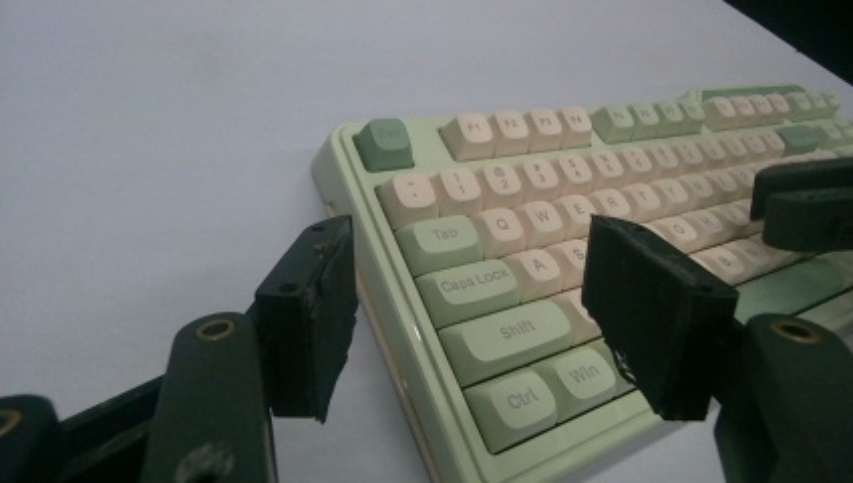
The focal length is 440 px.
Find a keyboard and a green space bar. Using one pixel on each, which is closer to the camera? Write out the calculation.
Keyboard: at (469, 190), depth ~ 15.9 cm
Green space bar: at (801, 286), depth ~ 18.3 cm
Comparison: 15.9 < 18.3
Closer: keyboard
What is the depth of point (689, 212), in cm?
19.3
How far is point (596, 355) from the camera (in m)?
0.134
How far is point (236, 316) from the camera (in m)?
0.073
